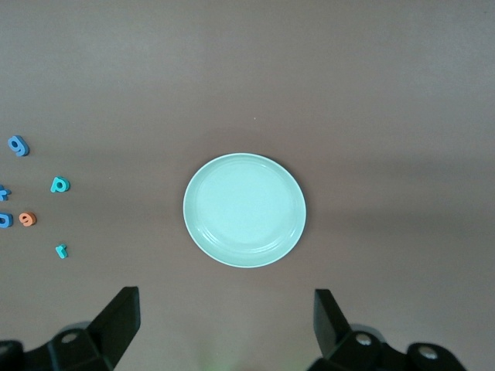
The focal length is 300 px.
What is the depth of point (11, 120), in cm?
50.1
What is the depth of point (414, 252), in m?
0.49
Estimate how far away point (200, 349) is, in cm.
60.8
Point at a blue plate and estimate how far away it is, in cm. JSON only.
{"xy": [244, 206], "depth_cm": 49.9}
